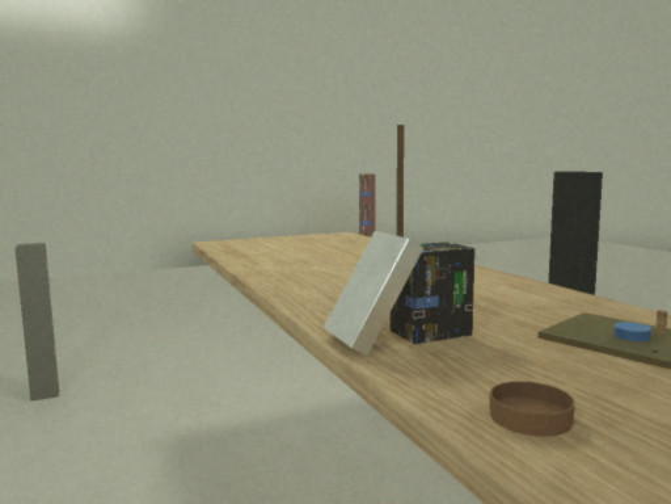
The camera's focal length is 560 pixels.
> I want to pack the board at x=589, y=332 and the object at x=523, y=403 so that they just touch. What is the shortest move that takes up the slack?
19 centimetres
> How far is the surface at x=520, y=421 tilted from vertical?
2°
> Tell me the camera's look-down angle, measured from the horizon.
9°
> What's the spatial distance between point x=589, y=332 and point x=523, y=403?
26 centimetres
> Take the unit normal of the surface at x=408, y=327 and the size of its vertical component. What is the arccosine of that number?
90°
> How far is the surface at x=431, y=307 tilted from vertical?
0°
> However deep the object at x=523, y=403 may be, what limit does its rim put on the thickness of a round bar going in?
7 centimetres
